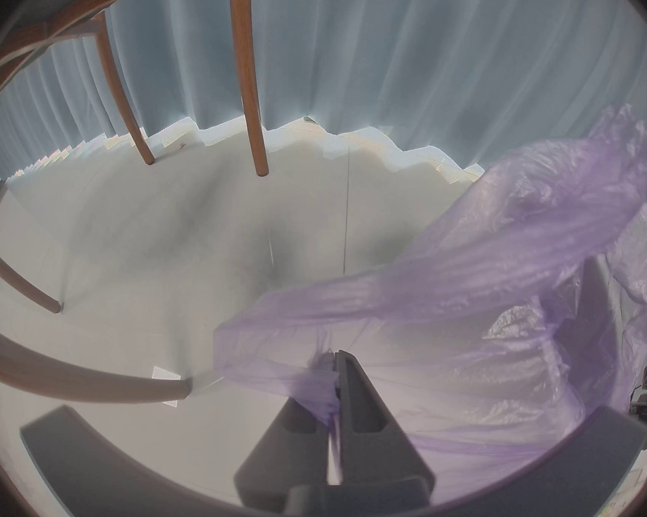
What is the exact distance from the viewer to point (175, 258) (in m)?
0.291

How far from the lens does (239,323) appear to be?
25.2cm

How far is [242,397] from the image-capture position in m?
0.216

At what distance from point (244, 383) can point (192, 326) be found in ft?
0.364

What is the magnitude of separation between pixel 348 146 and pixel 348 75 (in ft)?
0.648

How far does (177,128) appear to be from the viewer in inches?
18.79

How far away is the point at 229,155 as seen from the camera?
432mm

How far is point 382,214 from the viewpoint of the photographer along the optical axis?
1.335 ft

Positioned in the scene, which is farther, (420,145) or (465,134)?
(420,145)

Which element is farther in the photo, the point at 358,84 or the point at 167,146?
the point at 167,146

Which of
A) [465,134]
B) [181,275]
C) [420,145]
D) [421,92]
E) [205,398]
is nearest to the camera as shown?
[205,398]

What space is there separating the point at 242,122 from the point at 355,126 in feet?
1.121

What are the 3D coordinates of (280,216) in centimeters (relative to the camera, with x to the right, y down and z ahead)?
(-8.2, -7.9, 36.3)

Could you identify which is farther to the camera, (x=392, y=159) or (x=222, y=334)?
(x=392, y=159)

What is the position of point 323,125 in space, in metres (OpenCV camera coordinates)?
(-0.003, -0.354, 0.459)

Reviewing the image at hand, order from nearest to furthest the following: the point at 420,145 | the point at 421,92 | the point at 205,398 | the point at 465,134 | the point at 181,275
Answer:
the point at 205,398
the point at 181,275
the point at 421,92
the point at 465,134
the point at 420,145

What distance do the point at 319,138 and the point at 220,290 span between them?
476mm

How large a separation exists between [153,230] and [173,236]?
56 millimetres

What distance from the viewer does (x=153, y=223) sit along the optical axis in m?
0.316

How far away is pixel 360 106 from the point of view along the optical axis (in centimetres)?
43.6

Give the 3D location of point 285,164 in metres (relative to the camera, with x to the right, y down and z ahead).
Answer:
(-0.092, -0.227, 0.439)

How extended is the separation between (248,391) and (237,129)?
63.1cm

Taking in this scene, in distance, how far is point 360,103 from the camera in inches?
16.90
